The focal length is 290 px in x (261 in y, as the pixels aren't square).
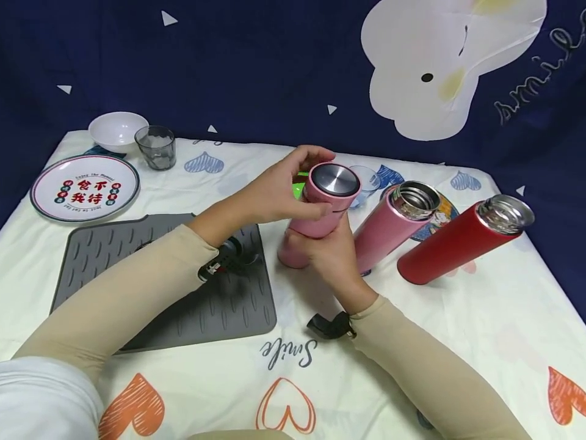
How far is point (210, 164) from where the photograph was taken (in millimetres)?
602

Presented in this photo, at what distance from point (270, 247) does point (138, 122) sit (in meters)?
0.401

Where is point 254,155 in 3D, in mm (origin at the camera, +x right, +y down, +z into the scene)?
(-87, -161, 639)

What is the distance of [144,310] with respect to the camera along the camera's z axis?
0.934ft

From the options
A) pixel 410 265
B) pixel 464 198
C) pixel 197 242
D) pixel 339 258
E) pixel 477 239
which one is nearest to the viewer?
pixel 197 242

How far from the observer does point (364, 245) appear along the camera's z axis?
1.500 feet

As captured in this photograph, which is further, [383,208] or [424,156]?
[424,156]

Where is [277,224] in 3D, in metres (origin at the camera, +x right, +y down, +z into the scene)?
(-0.029, 0.010, 0.551)

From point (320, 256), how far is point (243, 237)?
0.585 ft

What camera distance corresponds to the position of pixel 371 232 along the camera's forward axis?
0.438 meters

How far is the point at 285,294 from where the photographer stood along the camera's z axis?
466 mm

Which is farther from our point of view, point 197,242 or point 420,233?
point 420,233

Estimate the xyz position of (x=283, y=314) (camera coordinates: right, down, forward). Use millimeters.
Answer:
(-15, 163, 444)

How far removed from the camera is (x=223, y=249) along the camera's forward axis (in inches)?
12.94

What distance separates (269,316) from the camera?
0.435 meters

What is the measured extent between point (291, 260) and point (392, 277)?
0.622 ft

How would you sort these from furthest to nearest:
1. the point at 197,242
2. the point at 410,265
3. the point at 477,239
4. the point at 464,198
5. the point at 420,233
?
the point at 464,198, the point at 420,233, the point at 410,265, the point at 477,239, the point at 197,242

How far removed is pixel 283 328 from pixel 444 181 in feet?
1.809

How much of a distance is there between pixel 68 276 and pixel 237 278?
254 mm

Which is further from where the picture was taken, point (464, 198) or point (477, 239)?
point (464, 198)

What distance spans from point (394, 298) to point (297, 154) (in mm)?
331

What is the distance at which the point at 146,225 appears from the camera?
475 millimetres

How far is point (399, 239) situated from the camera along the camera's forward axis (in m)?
0.415
